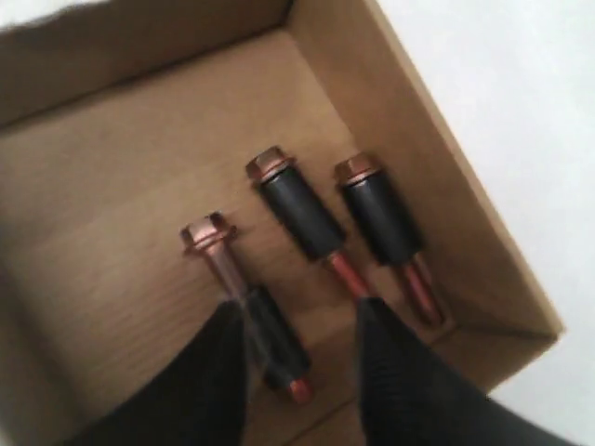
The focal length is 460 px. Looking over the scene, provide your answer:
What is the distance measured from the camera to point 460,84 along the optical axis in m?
0.22

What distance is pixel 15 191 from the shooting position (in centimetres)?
15.9

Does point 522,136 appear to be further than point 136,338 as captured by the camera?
Yes

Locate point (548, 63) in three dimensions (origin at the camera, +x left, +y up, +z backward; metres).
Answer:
(-0.127, 0.071, -0.236)

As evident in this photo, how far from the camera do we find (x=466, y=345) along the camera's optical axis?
177 millimetres

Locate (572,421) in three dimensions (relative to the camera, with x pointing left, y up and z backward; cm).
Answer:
(-11.7, -9.4, -19.8)

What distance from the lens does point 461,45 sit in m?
0.22

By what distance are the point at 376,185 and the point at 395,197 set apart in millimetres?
11

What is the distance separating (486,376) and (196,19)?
0.507 feet

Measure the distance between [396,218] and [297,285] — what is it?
4.8cm

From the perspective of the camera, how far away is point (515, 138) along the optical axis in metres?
0.22

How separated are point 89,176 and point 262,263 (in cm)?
7.1

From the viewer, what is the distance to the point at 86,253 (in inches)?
6.41

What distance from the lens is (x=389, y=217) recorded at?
18.1 centimetres

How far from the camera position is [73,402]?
153mm

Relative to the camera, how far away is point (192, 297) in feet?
0.56

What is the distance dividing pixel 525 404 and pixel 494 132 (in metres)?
0.12

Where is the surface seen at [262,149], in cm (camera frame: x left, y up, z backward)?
(1.4, 2.2, -18.6)

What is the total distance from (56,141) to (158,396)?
0.406ft
